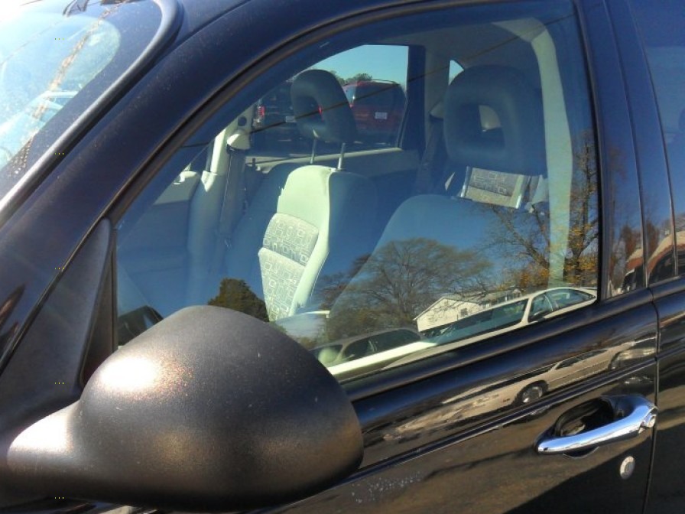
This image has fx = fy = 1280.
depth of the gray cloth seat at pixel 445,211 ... 2.62 metres
